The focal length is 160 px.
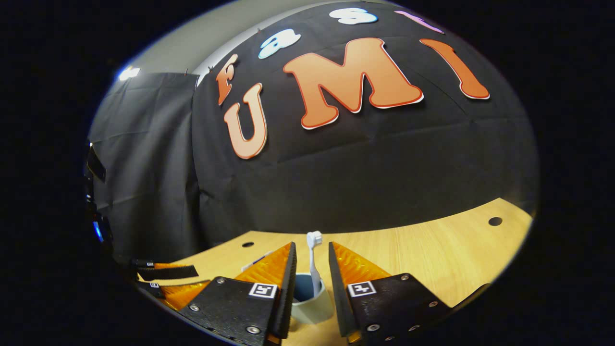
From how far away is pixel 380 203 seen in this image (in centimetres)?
39.9

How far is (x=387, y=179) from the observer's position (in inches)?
14.82

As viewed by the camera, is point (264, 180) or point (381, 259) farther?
point (264, 180)

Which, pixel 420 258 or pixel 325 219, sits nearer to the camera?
pixel 420 258

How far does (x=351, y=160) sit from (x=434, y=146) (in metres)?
0.242

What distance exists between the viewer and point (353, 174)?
0.416m

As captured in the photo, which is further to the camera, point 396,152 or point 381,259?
point 396,152

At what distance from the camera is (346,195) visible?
1.441ft

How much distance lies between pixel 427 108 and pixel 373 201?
33.6 cm

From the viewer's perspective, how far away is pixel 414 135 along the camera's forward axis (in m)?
0.312

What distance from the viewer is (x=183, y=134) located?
585 millimetres

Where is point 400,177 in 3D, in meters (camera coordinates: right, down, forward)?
(0.243, 0.001, 0.358)

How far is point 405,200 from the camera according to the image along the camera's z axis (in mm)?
364

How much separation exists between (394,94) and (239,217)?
791 mm

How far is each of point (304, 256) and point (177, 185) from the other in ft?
2.229

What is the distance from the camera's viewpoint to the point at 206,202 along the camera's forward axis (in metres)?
0.622

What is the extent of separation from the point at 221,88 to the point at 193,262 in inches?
36.54

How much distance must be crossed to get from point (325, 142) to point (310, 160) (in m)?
0.078

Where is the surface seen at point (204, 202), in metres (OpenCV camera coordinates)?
(-0.509, 0.142, 0.620)

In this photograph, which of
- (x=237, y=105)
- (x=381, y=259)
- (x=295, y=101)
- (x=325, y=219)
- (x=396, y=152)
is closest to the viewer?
(x=381, y=259)

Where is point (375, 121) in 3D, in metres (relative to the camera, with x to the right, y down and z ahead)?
(0.173, -0.164, 0.351)

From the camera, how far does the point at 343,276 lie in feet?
0.261

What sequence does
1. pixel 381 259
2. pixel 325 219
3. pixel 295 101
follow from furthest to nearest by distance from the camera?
pixel 325 219 > pixel 295 101 > pixel 381 259
